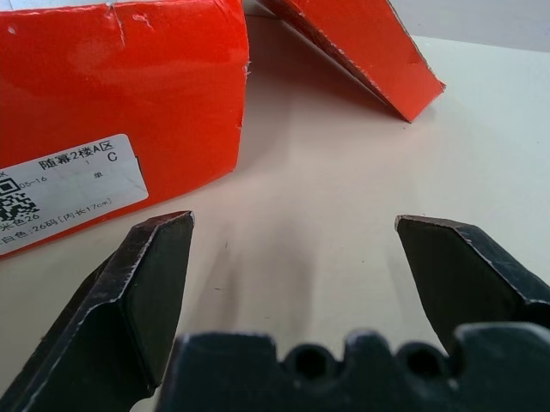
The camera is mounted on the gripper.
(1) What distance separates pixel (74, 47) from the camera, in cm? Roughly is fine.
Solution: around 9 centimeters
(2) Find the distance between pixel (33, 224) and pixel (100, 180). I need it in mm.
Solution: around 26 millimeters
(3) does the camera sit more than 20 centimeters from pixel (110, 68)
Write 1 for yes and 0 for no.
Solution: 0
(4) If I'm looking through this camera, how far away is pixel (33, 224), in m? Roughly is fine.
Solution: around 0.11 meters
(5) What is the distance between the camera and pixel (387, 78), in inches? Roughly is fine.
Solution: around 7 inches
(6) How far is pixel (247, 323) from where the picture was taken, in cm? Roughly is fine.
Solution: around 11 centimeters
